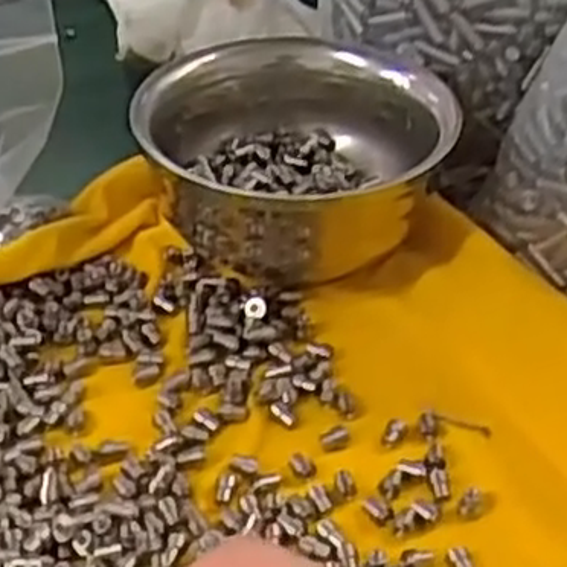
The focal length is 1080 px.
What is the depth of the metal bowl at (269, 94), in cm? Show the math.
Edge pixels: (129, 126), (462, 126)
True size: about 13.6 cm
Size in pixels = 462 - 129 = 333 px
Depth = focal length * true size / size in pixels = 1080 * 13.6 / 333 = 44.1 cm
